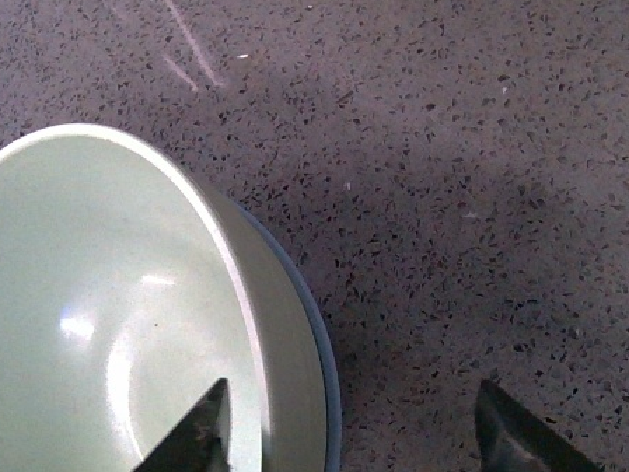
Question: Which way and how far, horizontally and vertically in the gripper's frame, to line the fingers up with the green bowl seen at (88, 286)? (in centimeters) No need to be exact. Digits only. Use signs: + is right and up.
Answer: (-8, -3)

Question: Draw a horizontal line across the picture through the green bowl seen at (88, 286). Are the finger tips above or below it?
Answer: below

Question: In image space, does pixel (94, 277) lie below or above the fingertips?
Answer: above

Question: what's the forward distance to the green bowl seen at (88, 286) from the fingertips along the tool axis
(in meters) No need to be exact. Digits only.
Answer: 0.08

